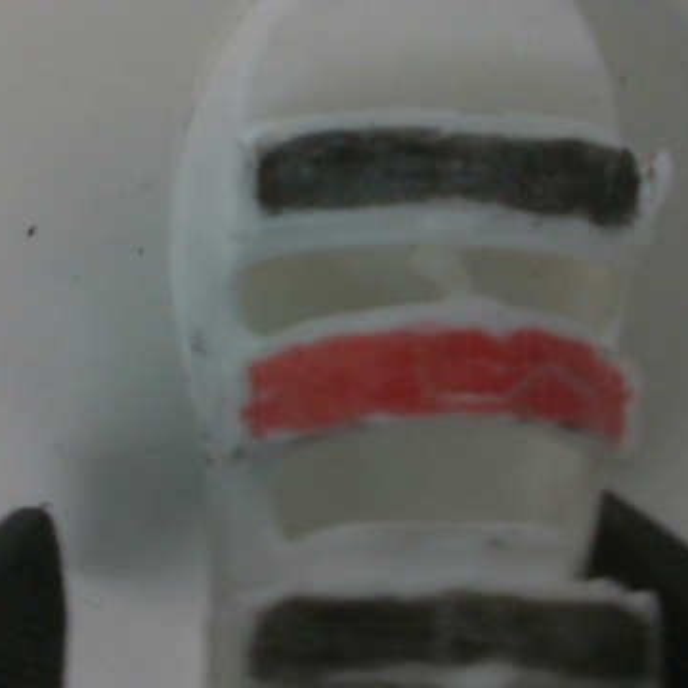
To point right at the white shoe at x=427, y=385, I need to shift 10 mm right and 35 mm up.
